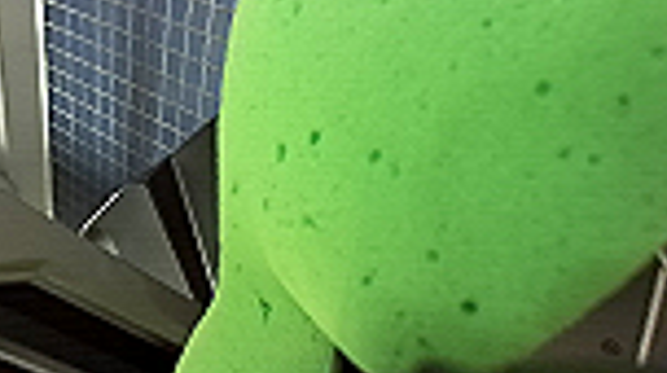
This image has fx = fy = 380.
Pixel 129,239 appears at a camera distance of 19.4 inches.
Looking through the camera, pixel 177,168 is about 18.9 inches away.
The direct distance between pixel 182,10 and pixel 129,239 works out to 17.7 inches.
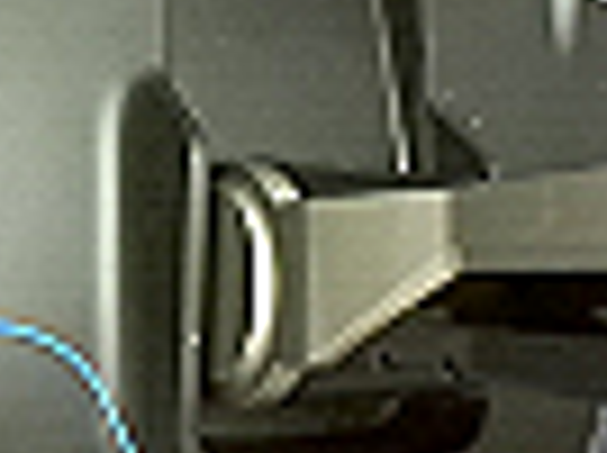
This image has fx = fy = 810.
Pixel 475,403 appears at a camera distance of 20.5 inches.
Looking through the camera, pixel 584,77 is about 25.2 inches away.
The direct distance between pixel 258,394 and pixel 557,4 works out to 15.9 inches.
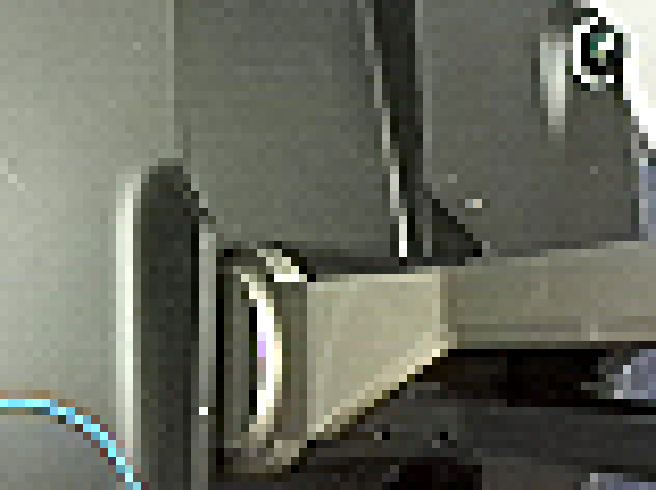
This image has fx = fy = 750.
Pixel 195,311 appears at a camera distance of 15.3 inches.
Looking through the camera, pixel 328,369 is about 13.0 inches away.
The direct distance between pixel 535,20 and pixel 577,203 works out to 5.8 inches.
